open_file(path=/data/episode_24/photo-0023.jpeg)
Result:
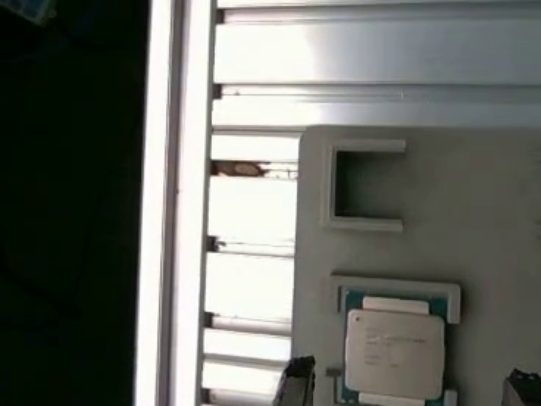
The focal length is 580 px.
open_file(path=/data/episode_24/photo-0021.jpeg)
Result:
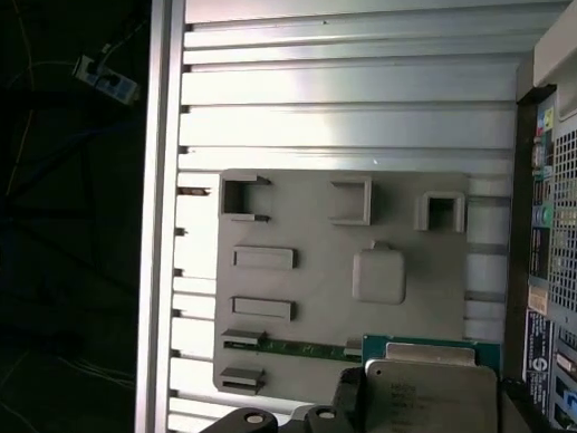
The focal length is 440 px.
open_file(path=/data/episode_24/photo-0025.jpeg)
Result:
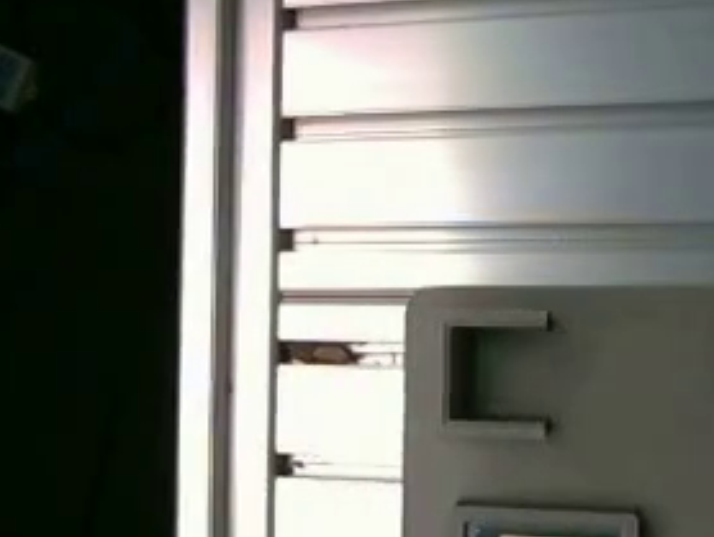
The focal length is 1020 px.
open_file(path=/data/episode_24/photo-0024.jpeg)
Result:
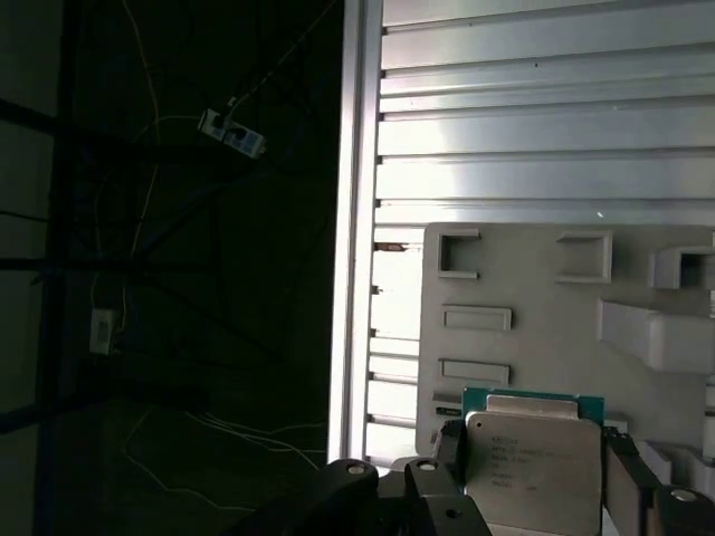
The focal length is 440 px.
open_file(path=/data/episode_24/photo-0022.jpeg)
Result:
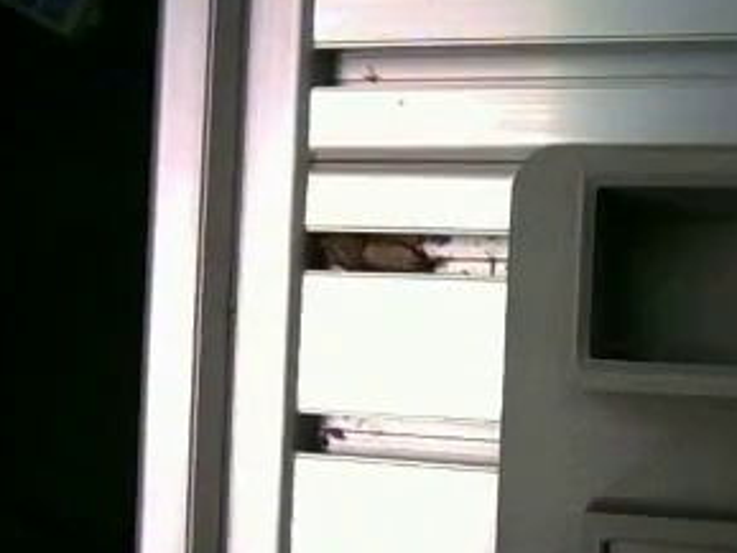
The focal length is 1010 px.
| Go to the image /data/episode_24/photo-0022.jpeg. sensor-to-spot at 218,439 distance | 22.8 centimetres. |
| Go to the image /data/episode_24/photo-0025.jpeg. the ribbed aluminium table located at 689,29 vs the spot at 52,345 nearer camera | The ribbed aluminium table located at 689,29. |
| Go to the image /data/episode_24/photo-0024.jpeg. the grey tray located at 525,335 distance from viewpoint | 36.6 centimetres. |
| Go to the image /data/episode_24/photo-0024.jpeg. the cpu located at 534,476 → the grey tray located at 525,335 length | 22.8 centimetres. |
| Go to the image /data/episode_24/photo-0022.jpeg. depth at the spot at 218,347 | 22.8 centimetres. |
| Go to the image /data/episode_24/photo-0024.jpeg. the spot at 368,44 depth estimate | 40.8 centimetres. |
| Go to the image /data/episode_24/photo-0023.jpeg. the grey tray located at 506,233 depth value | 27.8 centimetres. |
